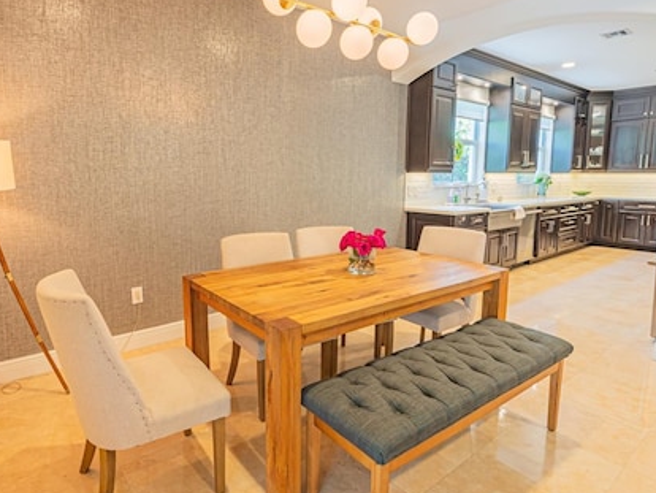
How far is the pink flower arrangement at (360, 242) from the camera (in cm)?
214.0
